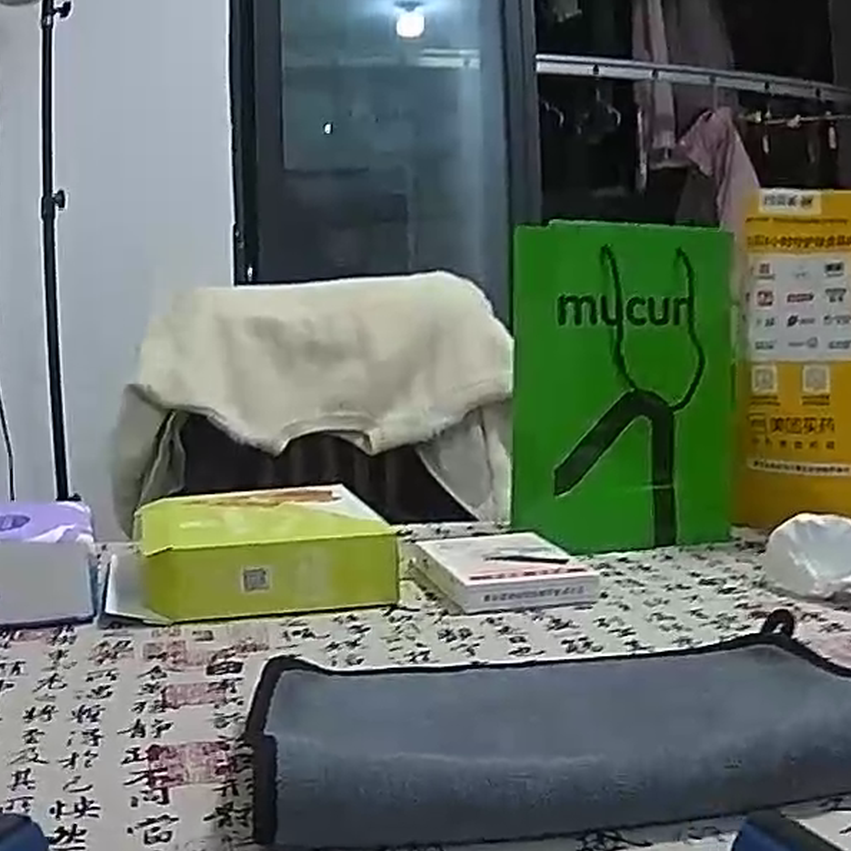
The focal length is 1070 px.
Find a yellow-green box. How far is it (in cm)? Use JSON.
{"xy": [242, 552], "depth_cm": 70.4}
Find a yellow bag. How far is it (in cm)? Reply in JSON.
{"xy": [831, 267], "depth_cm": 84.1}
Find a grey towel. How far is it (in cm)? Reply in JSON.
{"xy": [641, 739], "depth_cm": 42.7}
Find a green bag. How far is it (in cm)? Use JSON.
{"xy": [616, 313], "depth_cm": 84.3}
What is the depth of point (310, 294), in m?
1.680
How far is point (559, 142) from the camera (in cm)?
310.1
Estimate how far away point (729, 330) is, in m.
0.865
